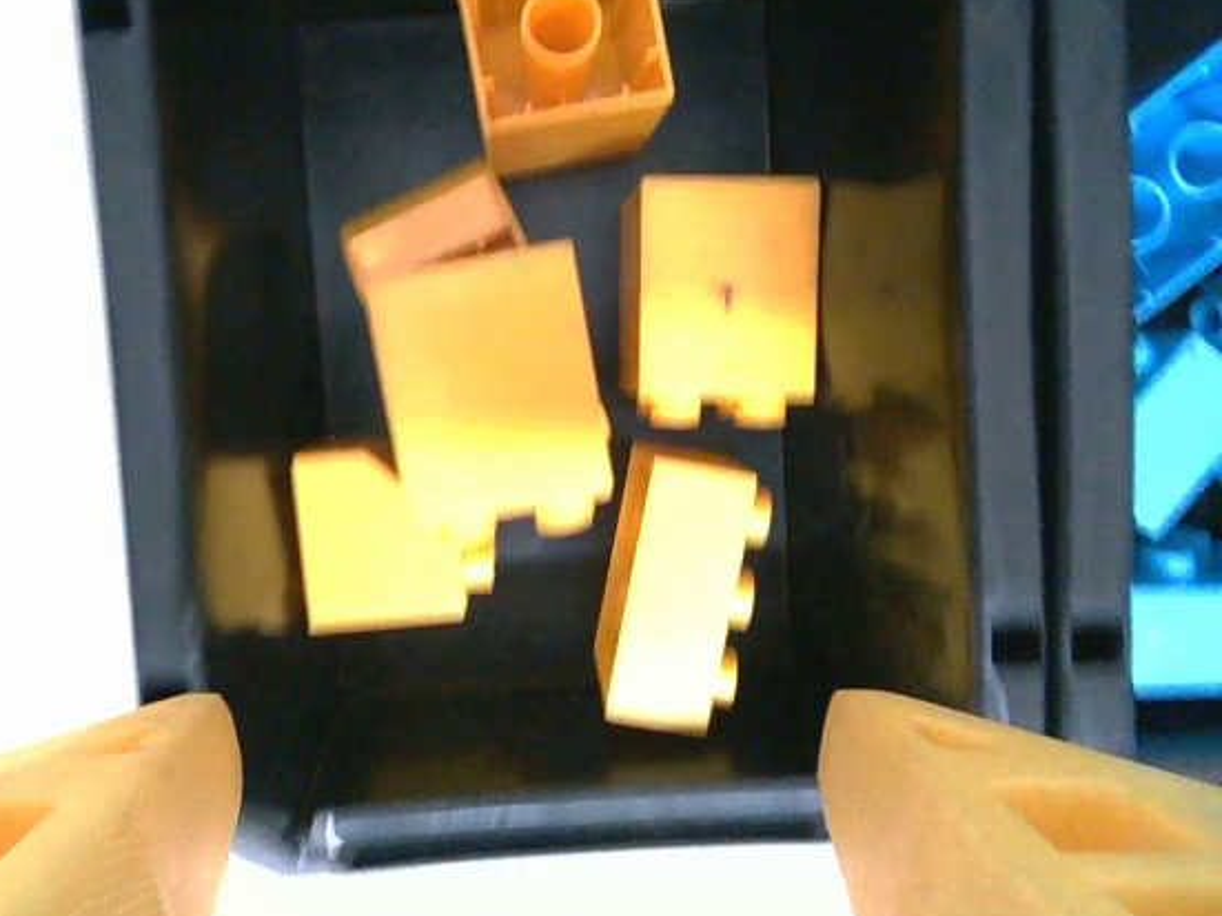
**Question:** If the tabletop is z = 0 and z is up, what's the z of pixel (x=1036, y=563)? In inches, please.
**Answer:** 3.1 in

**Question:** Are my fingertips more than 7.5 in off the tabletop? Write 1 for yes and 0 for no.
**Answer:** 0

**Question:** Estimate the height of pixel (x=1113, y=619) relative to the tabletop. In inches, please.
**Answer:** 3.1 in

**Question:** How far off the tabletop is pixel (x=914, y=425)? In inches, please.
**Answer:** 2.4 in

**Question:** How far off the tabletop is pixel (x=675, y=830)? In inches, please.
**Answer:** 1.6 in

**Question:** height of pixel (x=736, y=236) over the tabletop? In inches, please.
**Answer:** 1.3 in

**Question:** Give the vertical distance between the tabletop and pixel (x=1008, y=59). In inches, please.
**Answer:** 3.0 in

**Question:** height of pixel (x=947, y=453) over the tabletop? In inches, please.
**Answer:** 2.8 in

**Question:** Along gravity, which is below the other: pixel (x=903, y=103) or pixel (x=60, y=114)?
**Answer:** Pixel (x=60, y=114)

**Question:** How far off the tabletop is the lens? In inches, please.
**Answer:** 7.5 in

